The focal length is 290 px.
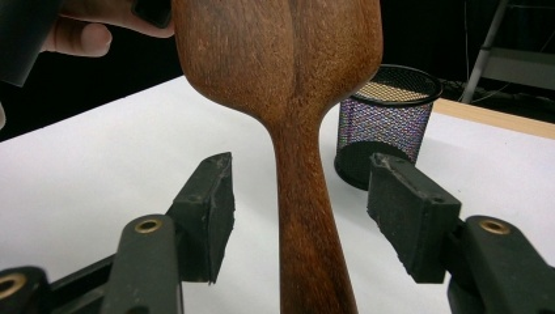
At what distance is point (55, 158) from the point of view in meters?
0.358

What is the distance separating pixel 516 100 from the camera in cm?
170.0

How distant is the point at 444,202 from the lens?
0.068 m

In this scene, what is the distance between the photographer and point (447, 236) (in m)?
0.068

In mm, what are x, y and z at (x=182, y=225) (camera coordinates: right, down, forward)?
(-23, 17, 69)

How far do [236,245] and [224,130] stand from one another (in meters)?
0.192

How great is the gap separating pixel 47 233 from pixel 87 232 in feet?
0.123

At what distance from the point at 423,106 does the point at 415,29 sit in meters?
1.697

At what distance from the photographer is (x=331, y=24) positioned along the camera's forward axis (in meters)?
0.099

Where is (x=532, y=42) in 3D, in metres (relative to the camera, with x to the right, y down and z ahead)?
(1.246, -0.558, 1.383)

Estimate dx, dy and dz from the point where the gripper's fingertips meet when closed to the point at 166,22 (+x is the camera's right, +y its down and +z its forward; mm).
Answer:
(-69, -79, 41)

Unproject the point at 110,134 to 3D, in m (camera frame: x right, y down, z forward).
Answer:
(-0.235, -0.032, 0.400)

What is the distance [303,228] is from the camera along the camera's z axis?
0.097 m

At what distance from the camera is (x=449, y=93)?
1763 mm

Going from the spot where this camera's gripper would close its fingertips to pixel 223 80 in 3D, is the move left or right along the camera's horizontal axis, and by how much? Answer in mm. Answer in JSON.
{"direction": "left", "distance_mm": 28}

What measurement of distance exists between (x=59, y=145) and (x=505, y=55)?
1.782 meters

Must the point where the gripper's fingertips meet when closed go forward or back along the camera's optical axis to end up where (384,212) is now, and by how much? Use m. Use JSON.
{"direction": "back", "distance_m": 0.025}

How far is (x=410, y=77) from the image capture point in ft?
0.886

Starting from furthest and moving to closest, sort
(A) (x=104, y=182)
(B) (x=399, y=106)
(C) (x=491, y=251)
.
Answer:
(A) (x=104, y=182), (B) (x=399, y=106), (C) (x=491, y=251)

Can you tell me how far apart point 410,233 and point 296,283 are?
4.4cm

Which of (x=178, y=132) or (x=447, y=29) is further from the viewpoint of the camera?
(x=447, y=29)

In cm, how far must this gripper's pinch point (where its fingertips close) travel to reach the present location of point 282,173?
1.3

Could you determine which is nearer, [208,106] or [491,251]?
[491,251]

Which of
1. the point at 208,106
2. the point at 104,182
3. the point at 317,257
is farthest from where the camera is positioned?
the point at 208,106

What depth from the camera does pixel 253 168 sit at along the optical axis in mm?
322

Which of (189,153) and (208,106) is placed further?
(208,106)
